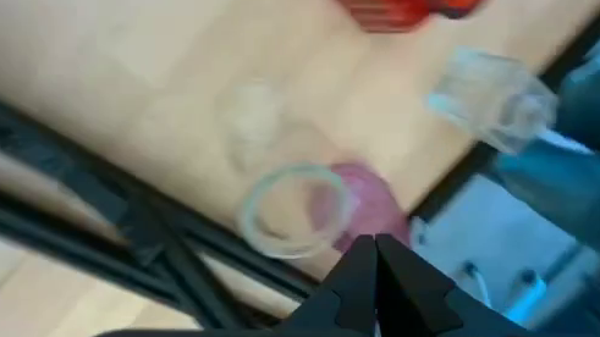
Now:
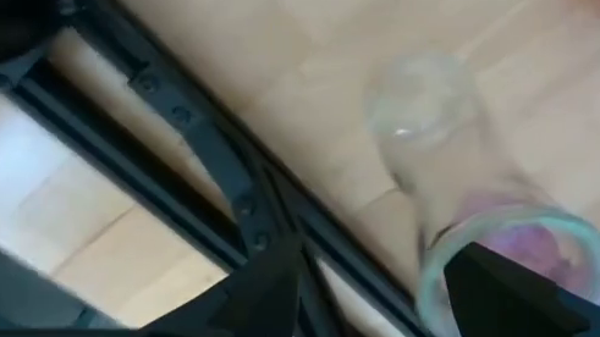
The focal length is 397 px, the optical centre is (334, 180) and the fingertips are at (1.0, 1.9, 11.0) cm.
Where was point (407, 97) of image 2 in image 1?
[245, 114]
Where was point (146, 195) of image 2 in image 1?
[36, 241]
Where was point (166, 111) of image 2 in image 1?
[39, 164]
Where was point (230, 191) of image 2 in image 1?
[111, 215]
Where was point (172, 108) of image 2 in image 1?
[44, 160]
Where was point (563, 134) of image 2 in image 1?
[362, 117]
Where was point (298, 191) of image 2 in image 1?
[173, 205]
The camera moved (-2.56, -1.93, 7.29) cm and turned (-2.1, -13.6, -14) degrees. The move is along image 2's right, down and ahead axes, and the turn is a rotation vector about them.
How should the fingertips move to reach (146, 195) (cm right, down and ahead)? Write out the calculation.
Same point in image 1: (36, 241)
Lens distortion: small
With the camera's turn undone = (36, 241) rotated by (2.1, 13.6, 14) degrees = (160, 166)
Disparity in y = 166 - 195 = -29 px
Pixels from centre = 166 - 180 = -14 px
Depth = (focal length * move down - pixels from centre * move ahead) / disparity = (397 * (-1.93) - (-14) * 7.29) / (-29) = (-766.21 - (-102.06)) / (-29) = -664.15 / (-29) = 22.9 cm
Right of the camera ~ -11.0 cm
Down from the camera ~ 0.9 cm
From the fingertips = (right, down, depth) - fingertips = (-11.0, 0.9, 22.9) - (1.0, 1.9, 11.0) = (-12.0, -1.0, 11.9) cm
Between the fingers? no
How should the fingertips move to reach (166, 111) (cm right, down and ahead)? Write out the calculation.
Same point in image 1: (39, 164)
Lens distortion: small, but the shift is too small to rely on once the turn is undone
Estimated depth ~ 19.6 cm
Right of the camera = (x - centre x) * depth / focal length = (166 - 334) * 19.6 / 397 = -8.3 cm
Down from the camera = (y - centre y) * depth / focal length = (111 - 180) * 19.6 / 397 = -3.4 cm
From the fingertips = (right, down, depth) - fingertips = (-8.3, -3.4, 19.6) - (1.0, 1.9, 11.0) = (-9.3, -5.3, 8.6) cm
Between the fingers? no
